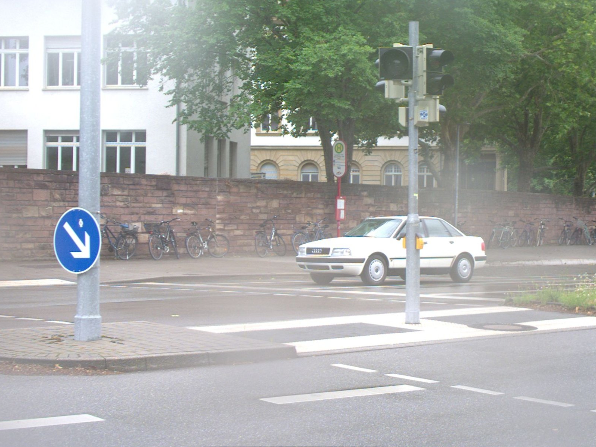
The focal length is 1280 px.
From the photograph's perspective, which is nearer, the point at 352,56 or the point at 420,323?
the point at 420,323

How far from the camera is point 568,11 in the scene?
41398 millimetres

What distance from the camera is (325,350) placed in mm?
12256

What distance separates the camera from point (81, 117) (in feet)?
155

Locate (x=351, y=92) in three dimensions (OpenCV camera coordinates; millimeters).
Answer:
(1497, -3659, 35972)

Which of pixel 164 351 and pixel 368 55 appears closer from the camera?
pixel 164 351

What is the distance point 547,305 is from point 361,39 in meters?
19.3

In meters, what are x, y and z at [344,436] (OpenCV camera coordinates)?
(0.29, 1.35, 8.14)

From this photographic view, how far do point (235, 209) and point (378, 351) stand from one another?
2427 cm

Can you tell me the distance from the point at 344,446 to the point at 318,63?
27.9m

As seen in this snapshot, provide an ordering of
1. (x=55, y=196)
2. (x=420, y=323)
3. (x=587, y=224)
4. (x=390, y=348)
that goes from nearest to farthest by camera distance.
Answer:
1. (x=390, y=348)
2. (x=420, y=323)
3. (x=55, y=196)
4. (x=587, y=224)

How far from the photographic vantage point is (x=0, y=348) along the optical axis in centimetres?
1084

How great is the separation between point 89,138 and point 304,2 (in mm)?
14591

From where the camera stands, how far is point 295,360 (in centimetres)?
1160

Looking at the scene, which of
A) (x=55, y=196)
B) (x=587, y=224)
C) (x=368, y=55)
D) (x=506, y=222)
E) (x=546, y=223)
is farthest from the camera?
(x=587, y=224)

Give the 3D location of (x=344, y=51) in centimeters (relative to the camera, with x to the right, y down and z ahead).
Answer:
(128, -472, 3527)

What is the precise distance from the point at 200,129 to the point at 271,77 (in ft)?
31.4

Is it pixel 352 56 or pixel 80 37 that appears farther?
pixel 80 37

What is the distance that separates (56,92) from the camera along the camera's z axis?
47.5 m

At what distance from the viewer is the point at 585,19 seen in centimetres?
4193

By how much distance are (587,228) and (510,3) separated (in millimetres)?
20554

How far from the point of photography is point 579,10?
41968 mm

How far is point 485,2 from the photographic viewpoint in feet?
121
